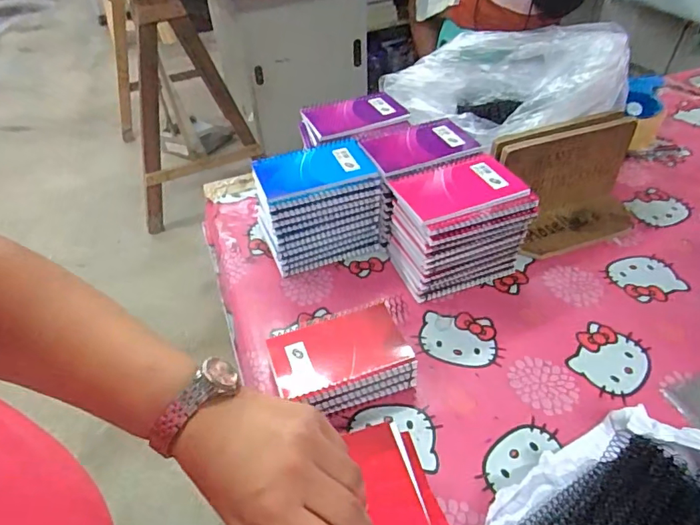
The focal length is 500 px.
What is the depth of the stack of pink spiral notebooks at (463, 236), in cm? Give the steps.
Edge pixels: (388, 247), (538, 203)
Physical span ≈ 18.5 cm
Span in the image = √((538 − 388)² + (247 − 203)²) = 156 px
Distance = focal length × physical span ÷ span in the image = 500 × 18.5 ÷ 156 = 59.3 cm
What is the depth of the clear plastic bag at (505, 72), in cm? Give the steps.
Edge pixels: (379, 88), (628, 71)
Physical span ≈ 32.4 cm
Span in the image = √((628 − 379)² + (88 − 71)²) = 250 px
Distance = focal length × physical span ÷ span in the image = 500 × 32.4 ÷ 250 = 64.8 cm
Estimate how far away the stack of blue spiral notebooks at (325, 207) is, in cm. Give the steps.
Edge pixels: (259, 220), (381, 189)
Physical span ≈ 15.7 cm
Span in the image = √((381 − 259)² + (220 − 189)²) = 126 px
Distance = focal length × physical span ÷ span in the image = 500 × 15.7 ÷ 126 = 62.3 cm
